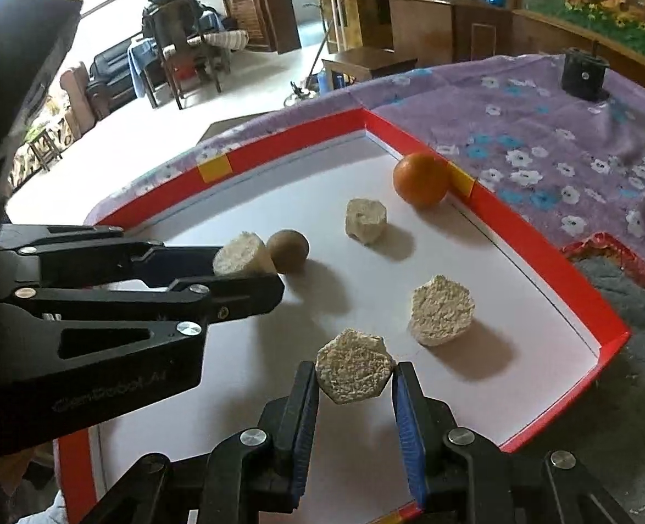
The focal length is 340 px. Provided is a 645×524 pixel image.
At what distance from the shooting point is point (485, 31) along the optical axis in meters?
1.046

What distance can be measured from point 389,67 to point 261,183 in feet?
4.011

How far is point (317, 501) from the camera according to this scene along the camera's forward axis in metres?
0.111

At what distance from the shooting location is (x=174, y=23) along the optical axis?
207.2 centimetres

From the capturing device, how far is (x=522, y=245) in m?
0.160

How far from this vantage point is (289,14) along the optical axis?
2946 millimetres

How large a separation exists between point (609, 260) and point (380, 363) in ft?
0.548

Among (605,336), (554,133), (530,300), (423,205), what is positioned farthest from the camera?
(554,133)

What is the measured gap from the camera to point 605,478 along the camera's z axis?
87mm

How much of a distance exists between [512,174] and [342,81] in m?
1.526

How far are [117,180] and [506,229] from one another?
8.117 feet

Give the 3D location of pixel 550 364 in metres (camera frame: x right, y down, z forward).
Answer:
(0.106, 0.047, 0.127)

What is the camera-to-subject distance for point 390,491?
108 millimetres

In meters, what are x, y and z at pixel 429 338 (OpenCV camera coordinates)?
(0.046, 0.032, 0.137)

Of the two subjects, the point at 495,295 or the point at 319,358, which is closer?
the point at 319,358

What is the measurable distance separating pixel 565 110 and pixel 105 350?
44.6cm

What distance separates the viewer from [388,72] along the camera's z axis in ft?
3.935

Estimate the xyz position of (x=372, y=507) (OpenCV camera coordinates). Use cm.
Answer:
(1.8, 9.5, 10.5)

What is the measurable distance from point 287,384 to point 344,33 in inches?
88.26

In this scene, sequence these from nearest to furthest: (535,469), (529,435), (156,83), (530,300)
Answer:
1. (535,469)
2. (529,435)
3. (530,300)
4. (156,83)

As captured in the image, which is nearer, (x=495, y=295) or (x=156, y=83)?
(x=495, y=295)

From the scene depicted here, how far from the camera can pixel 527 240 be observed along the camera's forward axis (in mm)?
155

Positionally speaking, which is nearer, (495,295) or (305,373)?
(305,373)
